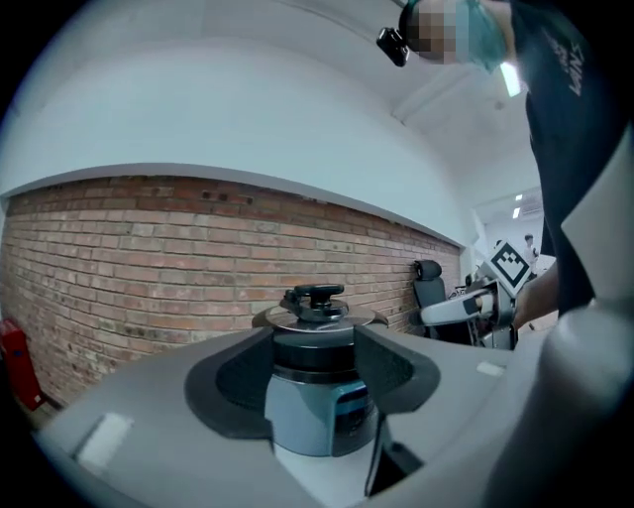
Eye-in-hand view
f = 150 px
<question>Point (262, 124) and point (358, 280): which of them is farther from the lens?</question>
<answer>point (358, 280)</answer>
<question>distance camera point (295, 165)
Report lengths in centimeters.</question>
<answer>59.1</answer>
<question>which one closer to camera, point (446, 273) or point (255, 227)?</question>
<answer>point (255, 227)</answer>
